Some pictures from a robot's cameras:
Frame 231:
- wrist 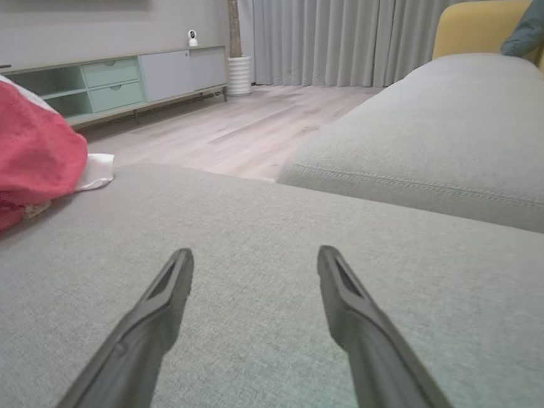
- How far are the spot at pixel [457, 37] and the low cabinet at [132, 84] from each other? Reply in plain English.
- Looks like 2.276 metres.
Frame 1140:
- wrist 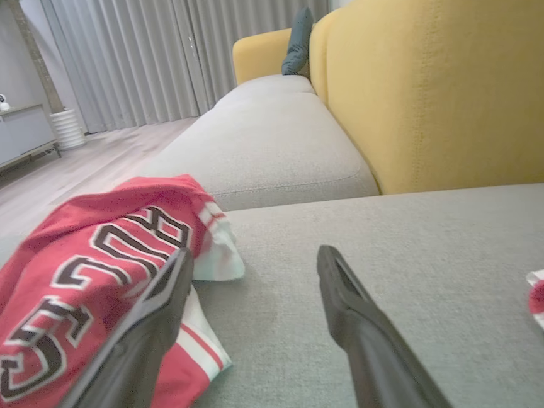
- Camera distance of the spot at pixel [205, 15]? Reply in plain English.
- Close to 3.343 metres.
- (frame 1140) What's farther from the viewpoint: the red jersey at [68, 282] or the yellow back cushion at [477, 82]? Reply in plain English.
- The yellow back cushion, by depth.
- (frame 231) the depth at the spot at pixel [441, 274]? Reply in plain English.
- Approximately 0.204 metres.
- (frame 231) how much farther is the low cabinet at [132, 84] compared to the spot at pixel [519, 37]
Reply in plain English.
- Roughly 0.429 metres.
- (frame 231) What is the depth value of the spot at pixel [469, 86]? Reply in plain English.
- It's 0.932 metres away.
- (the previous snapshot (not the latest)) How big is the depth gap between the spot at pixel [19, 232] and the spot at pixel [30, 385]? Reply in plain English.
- 0.148 metres more distance.
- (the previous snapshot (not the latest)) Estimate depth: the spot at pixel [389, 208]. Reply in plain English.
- It's about 0.312 metres away.
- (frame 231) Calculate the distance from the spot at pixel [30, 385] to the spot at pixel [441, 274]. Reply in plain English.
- Roughly 0.247 metres.
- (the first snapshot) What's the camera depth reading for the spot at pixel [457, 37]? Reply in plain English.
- 2.254 metres, roughly.
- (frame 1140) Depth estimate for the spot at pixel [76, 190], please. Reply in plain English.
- The depth is 1.863 metres.
